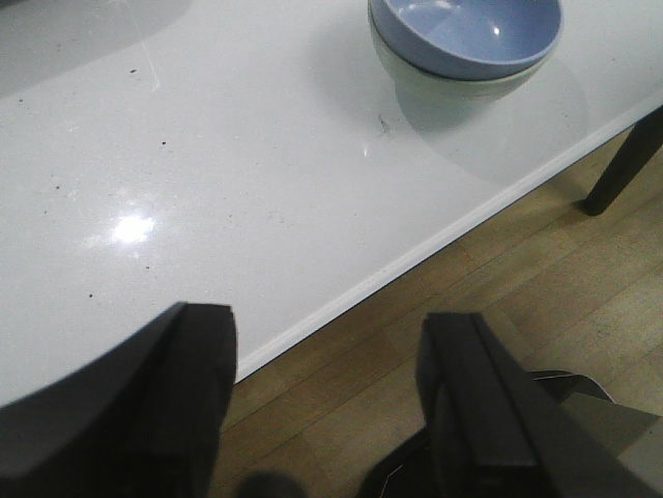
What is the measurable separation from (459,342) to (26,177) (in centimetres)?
35.7

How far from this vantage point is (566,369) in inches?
43.04

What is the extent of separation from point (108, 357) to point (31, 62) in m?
0.402

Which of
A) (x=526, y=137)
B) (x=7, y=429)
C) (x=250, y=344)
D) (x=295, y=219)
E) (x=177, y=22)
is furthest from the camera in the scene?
(x=177, y=22)

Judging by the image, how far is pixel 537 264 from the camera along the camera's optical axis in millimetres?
1199

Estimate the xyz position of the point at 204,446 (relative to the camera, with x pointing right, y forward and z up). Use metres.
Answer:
(-0.021, 0.086, -0.037)

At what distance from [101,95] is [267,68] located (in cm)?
12.8

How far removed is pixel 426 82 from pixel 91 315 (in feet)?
0.842

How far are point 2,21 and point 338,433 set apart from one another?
2.851 feet

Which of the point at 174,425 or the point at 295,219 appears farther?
the point at 295,219

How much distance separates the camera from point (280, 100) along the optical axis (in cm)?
38.8

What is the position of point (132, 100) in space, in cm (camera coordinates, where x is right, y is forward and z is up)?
(-15.1, 38.7, 9.5)

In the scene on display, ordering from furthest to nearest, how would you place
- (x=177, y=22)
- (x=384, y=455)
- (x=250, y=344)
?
1. (x=384, y=455)
2. (x=177, y=22)
3. (x=250, y=344)

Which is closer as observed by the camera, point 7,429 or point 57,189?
point 7,429

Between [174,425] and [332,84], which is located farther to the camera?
[332,84]

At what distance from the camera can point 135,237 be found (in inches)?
13.37

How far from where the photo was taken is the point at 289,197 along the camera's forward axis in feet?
1.156

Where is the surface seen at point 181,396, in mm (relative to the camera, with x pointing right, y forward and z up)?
(-25, 85, -29)

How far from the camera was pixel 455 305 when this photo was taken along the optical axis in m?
1.146

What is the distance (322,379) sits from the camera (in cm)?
105.3

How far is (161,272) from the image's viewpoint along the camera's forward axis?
0.329m

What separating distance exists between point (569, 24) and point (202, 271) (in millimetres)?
351

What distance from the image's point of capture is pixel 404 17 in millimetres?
387
